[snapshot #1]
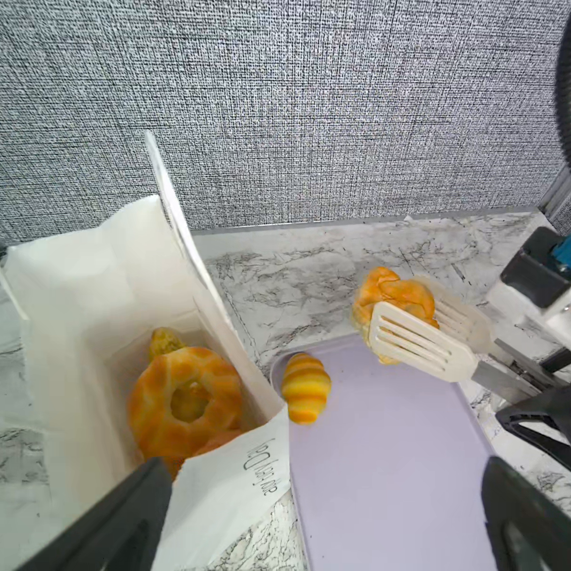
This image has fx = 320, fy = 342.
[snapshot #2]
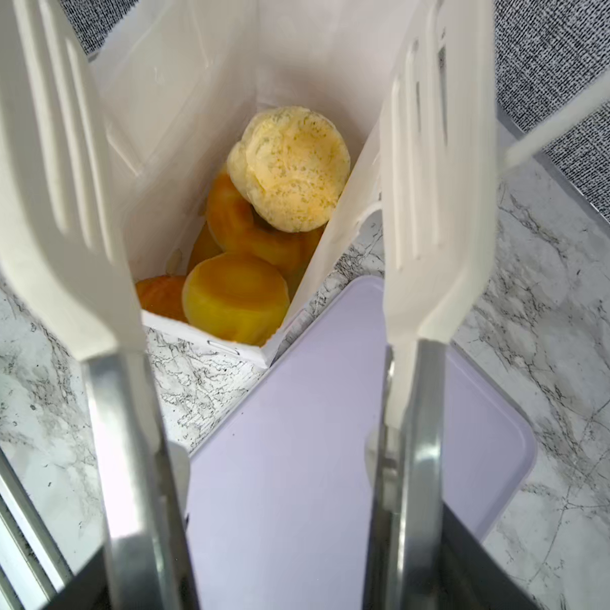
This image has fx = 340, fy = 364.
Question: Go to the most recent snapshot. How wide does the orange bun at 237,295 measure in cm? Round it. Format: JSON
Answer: {"answer_cm": 7}

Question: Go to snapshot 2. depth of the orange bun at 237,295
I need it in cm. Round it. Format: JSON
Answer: {"answer_cm": 22}

